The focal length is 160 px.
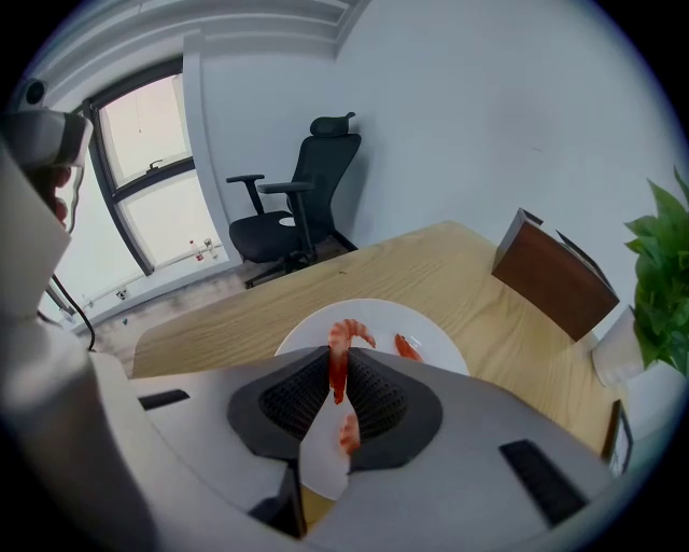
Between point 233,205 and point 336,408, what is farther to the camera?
point 233,205

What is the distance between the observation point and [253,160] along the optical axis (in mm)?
943

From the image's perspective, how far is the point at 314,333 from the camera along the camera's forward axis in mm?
132

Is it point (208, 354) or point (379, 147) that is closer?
point (208, 354)

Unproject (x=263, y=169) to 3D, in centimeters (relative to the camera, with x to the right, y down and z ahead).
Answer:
(-57.8, -75.5, 101.9)

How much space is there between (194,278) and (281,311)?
1683 millimetres

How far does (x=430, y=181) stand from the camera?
2.088 ft

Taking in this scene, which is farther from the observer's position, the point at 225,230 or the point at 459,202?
the point at 225,230

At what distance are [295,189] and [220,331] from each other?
1.991 feet

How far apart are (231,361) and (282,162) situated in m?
1.346

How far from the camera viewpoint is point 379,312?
5.92 inches

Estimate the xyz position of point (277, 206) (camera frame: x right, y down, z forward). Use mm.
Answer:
(-524, -533, 1227)

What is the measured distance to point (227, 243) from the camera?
47.84 inches

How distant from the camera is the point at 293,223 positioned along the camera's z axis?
98.5 centimetres

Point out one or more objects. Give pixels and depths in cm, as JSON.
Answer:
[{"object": "shrimp", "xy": [347, 330], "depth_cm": 12.4}]

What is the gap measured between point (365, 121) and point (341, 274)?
1.101 metres

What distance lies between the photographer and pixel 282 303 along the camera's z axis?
0.541 feet

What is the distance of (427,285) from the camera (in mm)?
187
